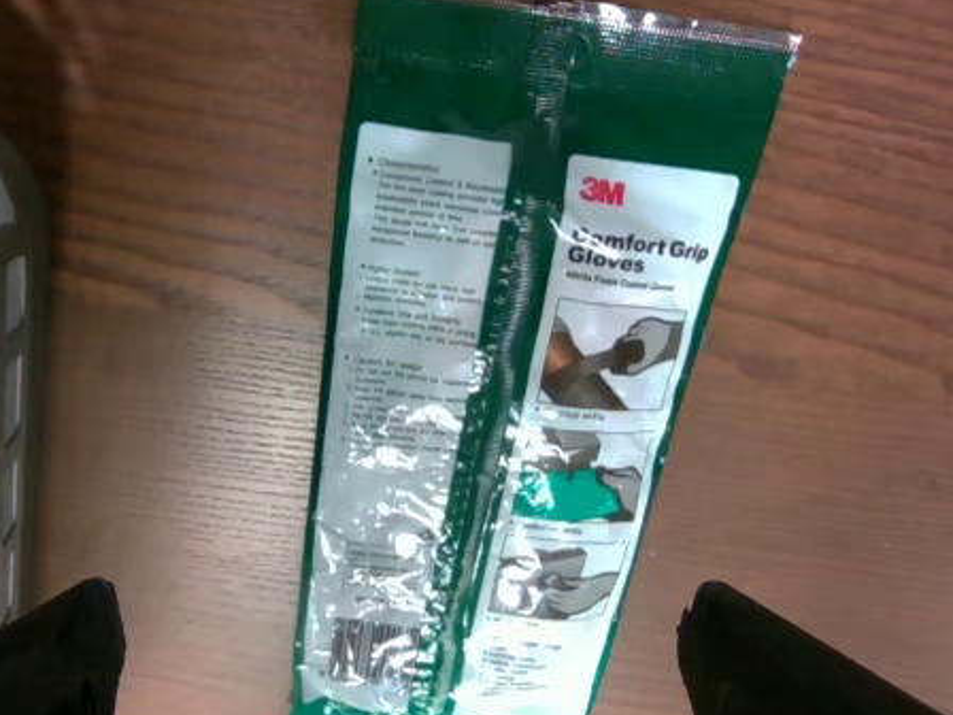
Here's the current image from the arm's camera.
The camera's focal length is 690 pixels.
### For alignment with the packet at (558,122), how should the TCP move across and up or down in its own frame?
0.054 meters to the right; 0.047 meters up

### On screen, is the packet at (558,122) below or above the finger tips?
Above

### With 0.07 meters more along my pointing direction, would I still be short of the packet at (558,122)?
Yes

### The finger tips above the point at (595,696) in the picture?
Yes

